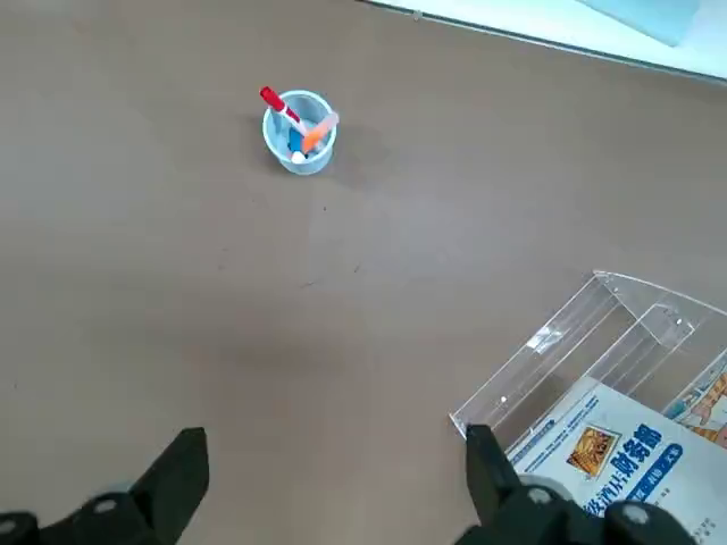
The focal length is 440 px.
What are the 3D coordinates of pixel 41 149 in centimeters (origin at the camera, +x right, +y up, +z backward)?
(-46.0, 17.8, -62.1)

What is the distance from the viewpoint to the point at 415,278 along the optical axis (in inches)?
25.63

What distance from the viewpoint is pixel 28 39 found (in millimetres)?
613

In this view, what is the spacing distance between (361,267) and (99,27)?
50.2 cm

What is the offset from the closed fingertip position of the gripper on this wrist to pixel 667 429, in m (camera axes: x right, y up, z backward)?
(0.330, -0.111, -0.308)

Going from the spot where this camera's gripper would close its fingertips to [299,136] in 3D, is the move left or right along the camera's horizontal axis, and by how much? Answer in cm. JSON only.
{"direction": "left", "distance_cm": 7.7}

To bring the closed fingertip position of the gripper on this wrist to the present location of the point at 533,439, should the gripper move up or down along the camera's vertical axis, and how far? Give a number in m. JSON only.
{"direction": "down", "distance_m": 0.163}

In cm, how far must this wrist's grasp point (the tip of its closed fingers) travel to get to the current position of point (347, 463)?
55.4

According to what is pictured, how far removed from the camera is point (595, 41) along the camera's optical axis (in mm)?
643

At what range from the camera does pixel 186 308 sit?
0.639m

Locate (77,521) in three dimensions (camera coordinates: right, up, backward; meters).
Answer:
(-0.061, -0.052, -0.093)

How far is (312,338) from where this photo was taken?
64.8 centimetres

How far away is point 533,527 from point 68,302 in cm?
71.5

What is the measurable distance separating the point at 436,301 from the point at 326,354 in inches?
7.13

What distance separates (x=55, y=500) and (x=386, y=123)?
736 mm

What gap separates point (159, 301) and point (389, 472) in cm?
42.5

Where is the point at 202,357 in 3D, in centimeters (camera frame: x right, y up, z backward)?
(-23.8, -12.1, -64.2)

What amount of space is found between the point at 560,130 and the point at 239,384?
1.992 ft

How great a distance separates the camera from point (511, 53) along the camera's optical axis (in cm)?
64.1

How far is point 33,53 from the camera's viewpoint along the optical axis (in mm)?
614

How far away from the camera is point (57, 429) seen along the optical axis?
638 mm

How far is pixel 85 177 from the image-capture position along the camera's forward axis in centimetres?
62.5
